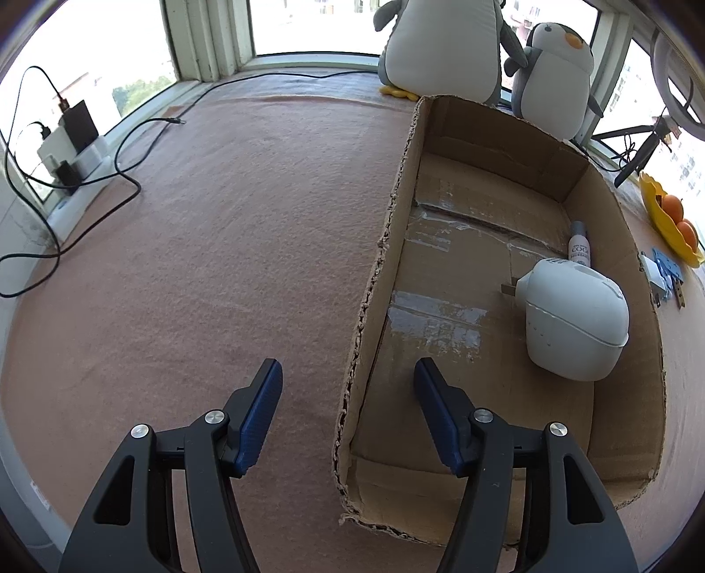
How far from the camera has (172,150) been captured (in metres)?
0.235

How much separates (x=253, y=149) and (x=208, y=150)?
5.6cm

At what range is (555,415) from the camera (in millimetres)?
113

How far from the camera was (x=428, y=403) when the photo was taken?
0.099m

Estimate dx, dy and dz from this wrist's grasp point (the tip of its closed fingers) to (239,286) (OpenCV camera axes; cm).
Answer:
(-6.5, -3.9, 2.3)

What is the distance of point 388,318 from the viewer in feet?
0.463

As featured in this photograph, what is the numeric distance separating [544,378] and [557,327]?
0.046m

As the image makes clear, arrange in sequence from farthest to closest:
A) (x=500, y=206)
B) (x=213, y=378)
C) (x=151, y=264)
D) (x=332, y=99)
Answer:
(x=332, y=99)
(x=500, y=206)
(x=151, y=264)
(x=213, y=378)

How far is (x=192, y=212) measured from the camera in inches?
7.24

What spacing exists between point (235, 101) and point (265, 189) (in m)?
0.242

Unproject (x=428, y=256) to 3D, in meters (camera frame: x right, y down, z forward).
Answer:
(0.050, -0.023, 0.161)

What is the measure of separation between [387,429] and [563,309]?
10.0cm

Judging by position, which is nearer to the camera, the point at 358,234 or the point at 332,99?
the point at 358,234

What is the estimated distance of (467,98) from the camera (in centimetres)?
27.4

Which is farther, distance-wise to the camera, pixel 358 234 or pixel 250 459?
pixel 358 234

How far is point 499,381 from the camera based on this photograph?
12.5cm

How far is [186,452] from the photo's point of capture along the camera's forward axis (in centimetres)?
5.7

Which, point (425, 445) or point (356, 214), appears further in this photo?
point (356, 214)

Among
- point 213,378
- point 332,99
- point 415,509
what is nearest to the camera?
point 415,509

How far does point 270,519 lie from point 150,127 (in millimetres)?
494

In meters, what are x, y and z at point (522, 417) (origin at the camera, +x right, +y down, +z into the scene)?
(0.096, 0.067, 0.114)

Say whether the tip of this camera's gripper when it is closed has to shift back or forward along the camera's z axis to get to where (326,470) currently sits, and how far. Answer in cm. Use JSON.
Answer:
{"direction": "back", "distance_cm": 2.2}

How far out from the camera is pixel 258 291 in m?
0.152

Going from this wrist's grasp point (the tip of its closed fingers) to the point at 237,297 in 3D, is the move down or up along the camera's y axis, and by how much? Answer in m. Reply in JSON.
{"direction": "up", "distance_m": 0.033}

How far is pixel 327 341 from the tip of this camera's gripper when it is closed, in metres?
0.017

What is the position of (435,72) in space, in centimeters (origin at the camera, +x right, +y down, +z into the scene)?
(11.4, -29.0, 25.3)

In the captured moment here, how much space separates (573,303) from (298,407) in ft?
0.458
